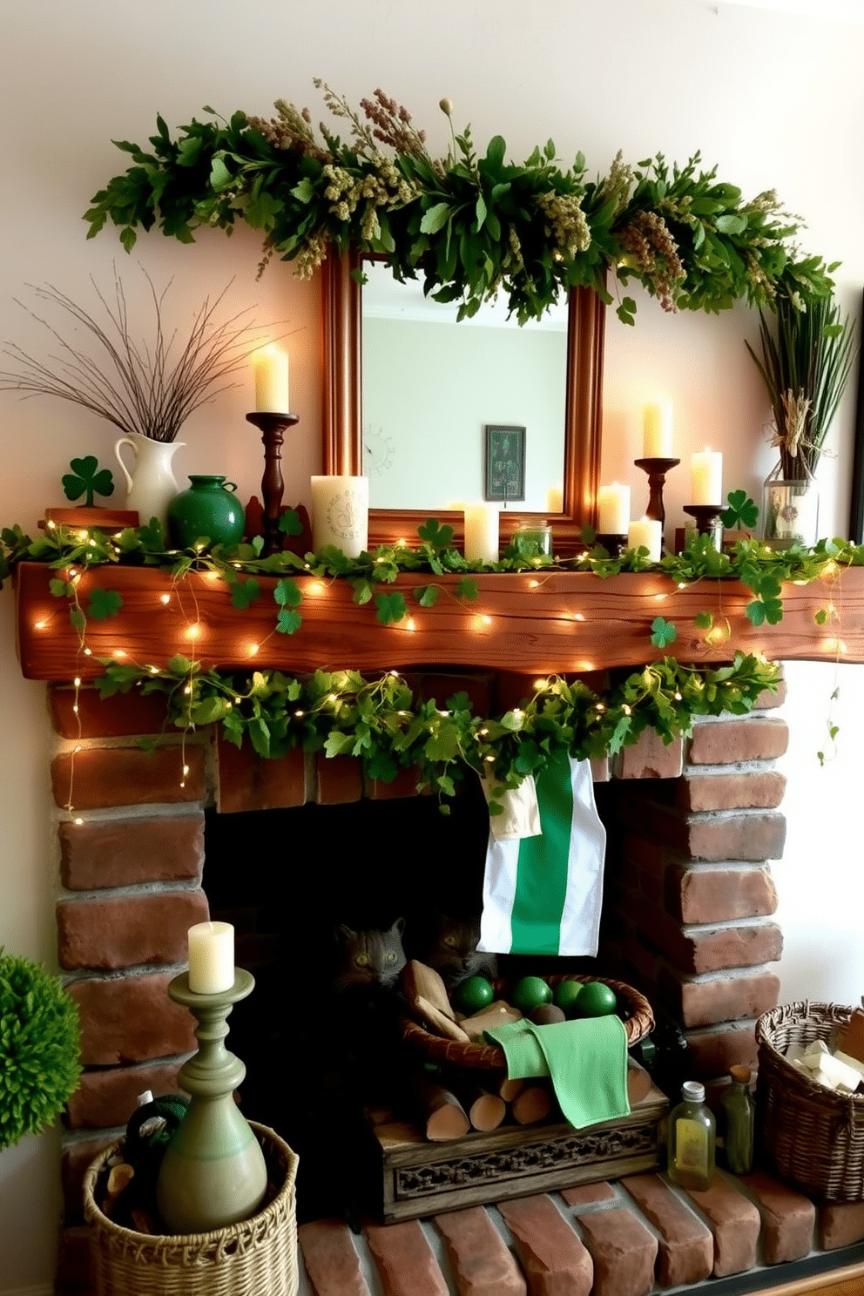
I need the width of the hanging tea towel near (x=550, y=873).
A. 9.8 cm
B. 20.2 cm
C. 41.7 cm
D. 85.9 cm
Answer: B
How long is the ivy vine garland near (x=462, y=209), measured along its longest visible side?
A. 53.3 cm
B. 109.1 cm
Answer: B
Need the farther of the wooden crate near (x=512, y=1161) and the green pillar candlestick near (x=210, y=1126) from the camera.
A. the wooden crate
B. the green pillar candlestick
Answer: A
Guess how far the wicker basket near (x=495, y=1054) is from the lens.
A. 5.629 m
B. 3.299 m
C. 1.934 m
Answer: C
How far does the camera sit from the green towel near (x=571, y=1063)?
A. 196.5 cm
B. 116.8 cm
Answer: A
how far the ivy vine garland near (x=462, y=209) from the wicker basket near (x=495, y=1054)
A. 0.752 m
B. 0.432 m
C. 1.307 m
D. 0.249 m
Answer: C
